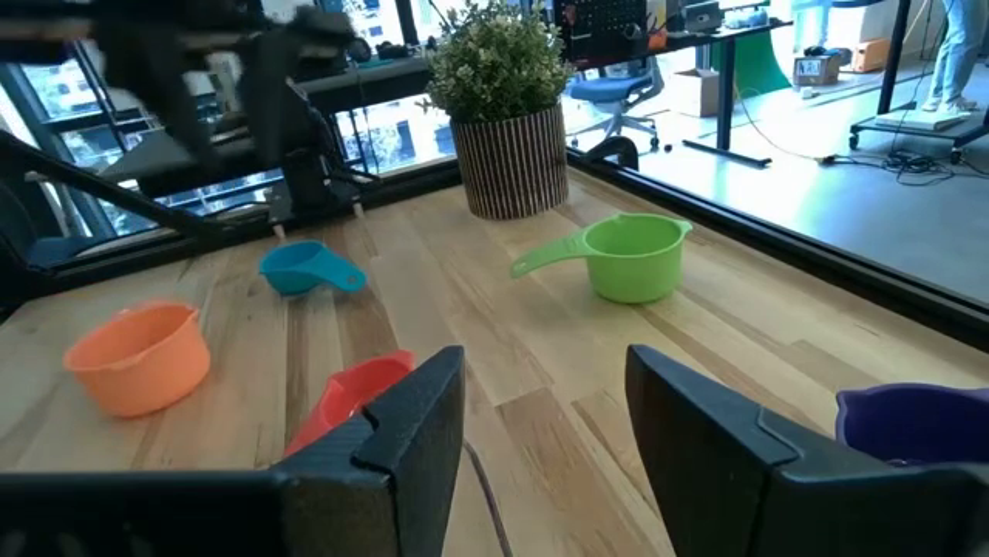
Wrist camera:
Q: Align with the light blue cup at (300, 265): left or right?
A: Left
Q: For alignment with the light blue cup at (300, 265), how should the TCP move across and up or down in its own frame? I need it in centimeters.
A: Left 21.2 centimeters; down 10.3 centimeters
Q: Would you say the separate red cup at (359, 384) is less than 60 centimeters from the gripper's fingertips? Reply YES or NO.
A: YES
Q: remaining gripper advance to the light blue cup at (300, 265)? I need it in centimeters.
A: About 36.9 centimeters
